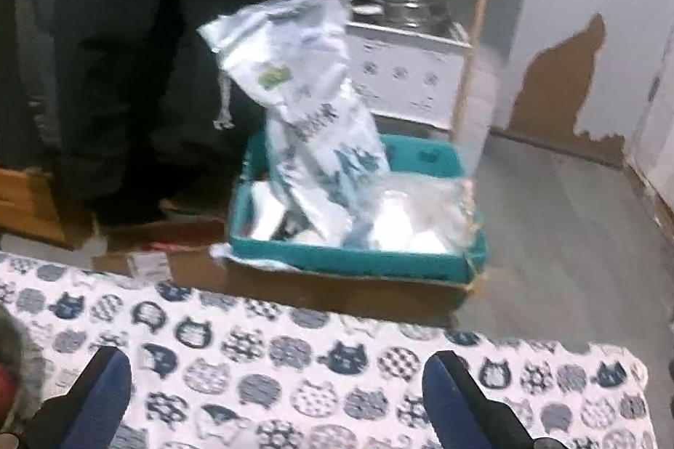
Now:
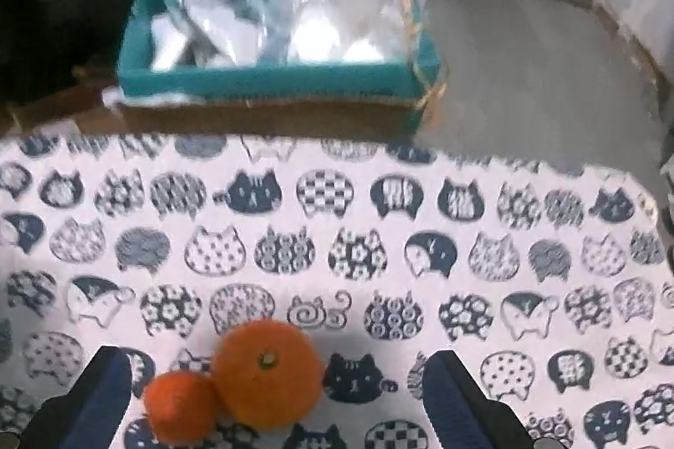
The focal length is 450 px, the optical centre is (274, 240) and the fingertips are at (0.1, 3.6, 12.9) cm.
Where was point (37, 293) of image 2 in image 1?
[171, 411]
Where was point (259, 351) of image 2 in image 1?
out of view
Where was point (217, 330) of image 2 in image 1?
out of view
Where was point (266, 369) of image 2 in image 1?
out of view
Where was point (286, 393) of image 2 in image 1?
out of view
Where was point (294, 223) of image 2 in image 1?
[374, 384]
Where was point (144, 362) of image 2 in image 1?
out of view
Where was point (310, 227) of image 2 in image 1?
[386, 388]
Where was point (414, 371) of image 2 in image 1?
out of view
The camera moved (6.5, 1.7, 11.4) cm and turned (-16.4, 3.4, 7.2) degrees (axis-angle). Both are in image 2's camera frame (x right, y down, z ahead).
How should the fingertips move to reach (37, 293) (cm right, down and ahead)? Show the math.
Match in image 1: (171, 411)
Lens distortion: too large to triangulate
Depth ≈ 28.4 cm
Right of the camera ≈ -16.7 cm
Down from the camera ≈ 3.7 cm
Offset = (right, down, depth) − fingertips = (-16.7, 3.7, 28.4) − (0.1, 3.6, 12.9) = (-16.8, 0.1, 15.5) cm
Between the fingers? no
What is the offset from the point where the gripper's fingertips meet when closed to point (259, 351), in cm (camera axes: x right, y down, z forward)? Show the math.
Match in image 1: out of view, so can't triangulate
Depth ≈ 22.8 cm
Right of the camera ≈ -0.8 cm
Down from the camera ≈ 5.8 cm
Offset = (right, down, depth) − fingertips = (-0.8, 5.8, 22.8) − (0.1, 3.6, 12.9) = (-0.9, 2.2, 9.9) cm
Between the fingers? no
